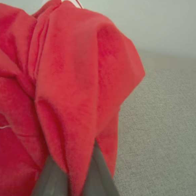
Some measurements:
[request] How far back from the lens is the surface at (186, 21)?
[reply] 48.8 centimeters
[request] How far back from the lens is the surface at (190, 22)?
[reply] 49.3 centimeters
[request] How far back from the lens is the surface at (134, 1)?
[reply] 41.6 centimeters
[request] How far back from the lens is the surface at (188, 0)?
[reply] 44.4 centimeters
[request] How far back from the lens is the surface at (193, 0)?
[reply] 44.6 centimeters
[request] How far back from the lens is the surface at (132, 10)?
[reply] 43.1 centimeters
